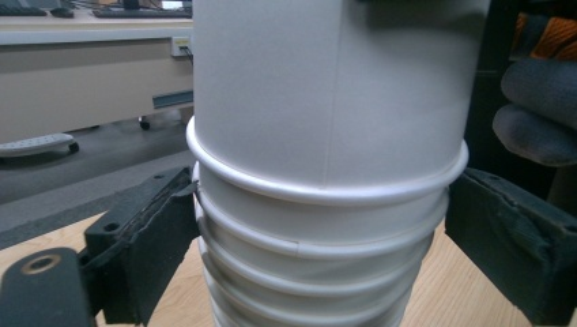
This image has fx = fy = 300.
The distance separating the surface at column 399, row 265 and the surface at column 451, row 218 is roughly 1.1 inches.
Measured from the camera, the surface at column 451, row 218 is 3.6 inches away.
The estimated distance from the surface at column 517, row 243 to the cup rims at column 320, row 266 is 1.8 inches.
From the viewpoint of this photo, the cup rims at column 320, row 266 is 2.7 inches away.
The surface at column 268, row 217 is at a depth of 2.6 inches.
